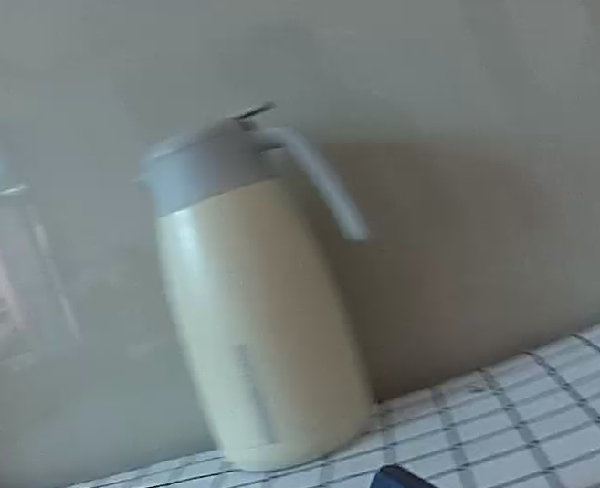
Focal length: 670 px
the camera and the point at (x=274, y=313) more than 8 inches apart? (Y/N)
Y.

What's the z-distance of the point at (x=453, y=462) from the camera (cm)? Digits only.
40.9

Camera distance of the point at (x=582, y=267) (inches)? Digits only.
23.0

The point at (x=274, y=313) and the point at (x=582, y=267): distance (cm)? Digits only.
29.4

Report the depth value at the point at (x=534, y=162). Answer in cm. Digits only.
58.7

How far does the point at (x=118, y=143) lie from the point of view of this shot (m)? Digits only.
0.626

